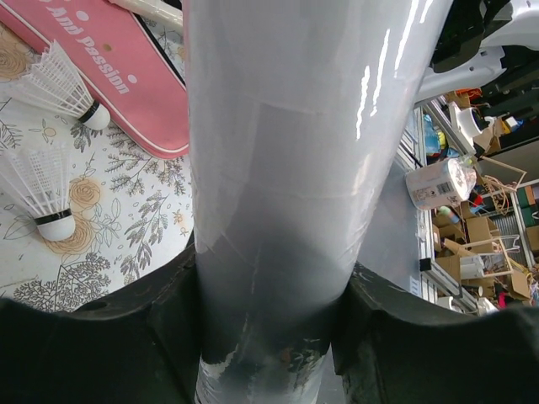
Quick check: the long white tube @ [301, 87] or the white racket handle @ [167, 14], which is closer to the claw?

The long white tube

